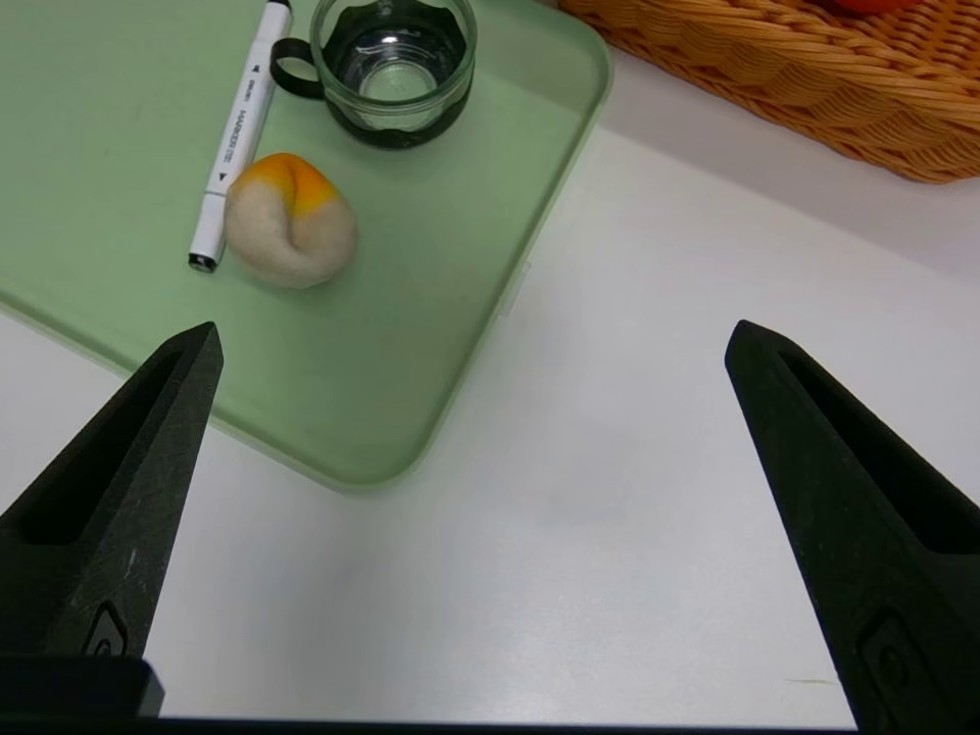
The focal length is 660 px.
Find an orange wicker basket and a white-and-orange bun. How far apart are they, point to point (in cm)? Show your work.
Orange wicker basket: pixel (920, 88), depth ~ 24.8 cm
White-and-orange bun: pixel (289, 217), depth ~ 29.8 cm
Difference in the image plane ~ 25.1 cm
Depth difference = 29.8 - 24.8 = 5.0 cm
Total distance = sqrt(difference in the image plane**2 + depth difference**2) = sqrt(25.1**2 + 5.0**2) = 25.6 cm
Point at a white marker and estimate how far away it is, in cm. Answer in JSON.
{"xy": [243, 126], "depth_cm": 33.7}
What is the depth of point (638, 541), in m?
0.304
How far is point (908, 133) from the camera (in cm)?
28.9
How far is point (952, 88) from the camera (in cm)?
24.6
